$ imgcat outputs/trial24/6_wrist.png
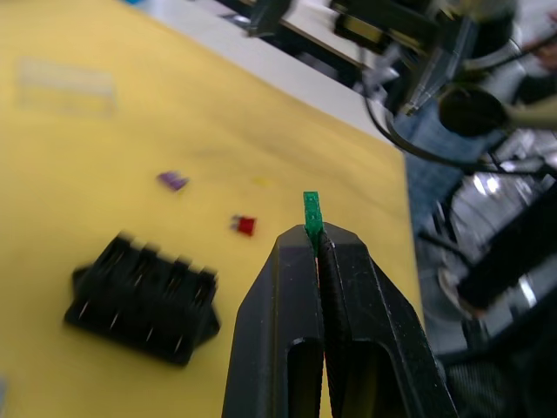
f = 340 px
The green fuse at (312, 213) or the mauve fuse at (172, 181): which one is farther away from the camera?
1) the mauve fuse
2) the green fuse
1) the mauve fuse
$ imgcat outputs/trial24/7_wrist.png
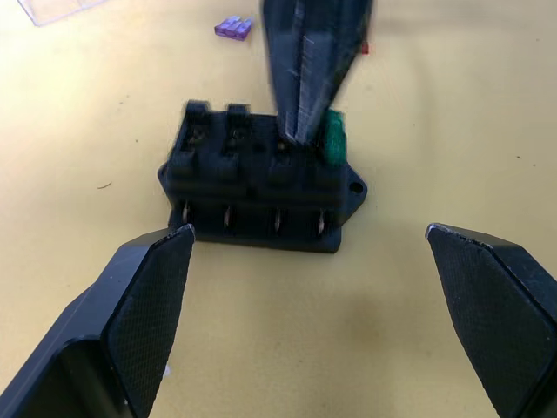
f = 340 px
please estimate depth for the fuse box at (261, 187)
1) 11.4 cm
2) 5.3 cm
1) 11.4 cm
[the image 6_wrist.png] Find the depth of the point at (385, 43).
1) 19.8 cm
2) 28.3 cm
1) 19.8 cm
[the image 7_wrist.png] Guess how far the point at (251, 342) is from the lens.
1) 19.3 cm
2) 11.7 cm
2) 11.7 cm
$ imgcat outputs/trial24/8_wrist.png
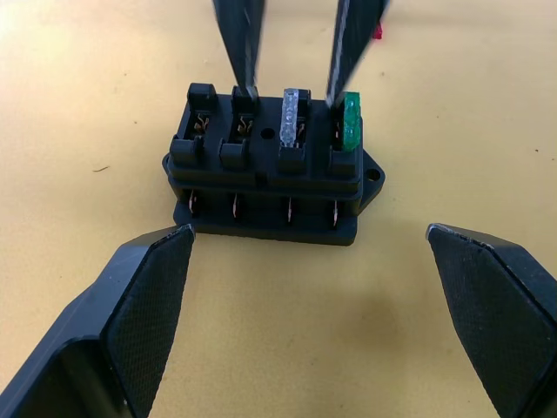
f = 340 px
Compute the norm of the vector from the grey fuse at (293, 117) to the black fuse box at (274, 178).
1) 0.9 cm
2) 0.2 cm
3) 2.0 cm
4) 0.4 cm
3) 2.0 cm
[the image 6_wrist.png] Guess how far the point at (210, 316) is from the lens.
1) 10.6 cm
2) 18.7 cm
2) 18.7 cm
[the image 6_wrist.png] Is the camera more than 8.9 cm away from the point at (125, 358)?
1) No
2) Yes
2) Yes
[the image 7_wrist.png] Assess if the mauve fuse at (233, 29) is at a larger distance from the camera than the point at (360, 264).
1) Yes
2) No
1) Yes
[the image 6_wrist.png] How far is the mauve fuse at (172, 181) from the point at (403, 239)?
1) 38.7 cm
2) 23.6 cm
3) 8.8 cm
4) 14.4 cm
2) 23.6 cm
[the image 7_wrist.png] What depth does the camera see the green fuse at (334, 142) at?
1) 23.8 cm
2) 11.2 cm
2) 11.2 cm
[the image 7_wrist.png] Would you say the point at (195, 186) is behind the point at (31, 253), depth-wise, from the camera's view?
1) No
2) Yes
1) No
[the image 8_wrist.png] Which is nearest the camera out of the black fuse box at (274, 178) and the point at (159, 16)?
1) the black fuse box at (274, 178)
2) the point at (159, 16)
1) the black fuse box at (274, 178)
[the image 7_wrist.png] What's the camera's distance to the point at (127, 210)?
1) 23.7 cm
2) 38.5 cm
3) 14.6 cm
3) 14.6 cm
